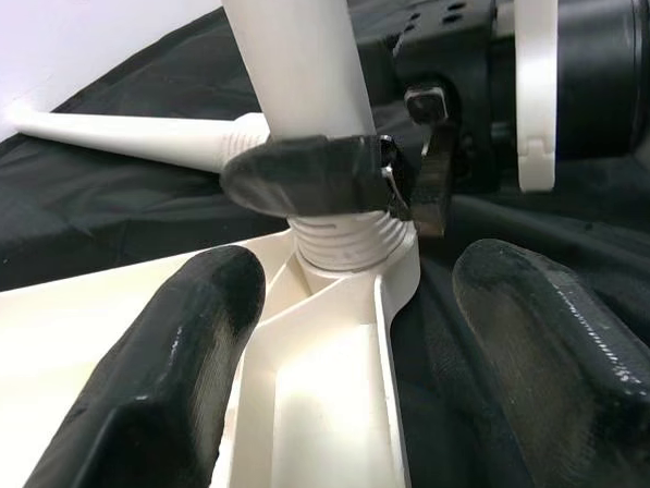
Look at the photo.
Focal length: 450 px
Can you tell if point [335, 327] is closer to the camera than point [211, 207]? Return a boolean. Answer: True
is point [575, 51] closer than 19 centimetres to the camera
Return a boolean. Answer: True
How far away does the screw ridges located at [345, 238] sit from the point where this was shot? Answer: 15.3 centimetres
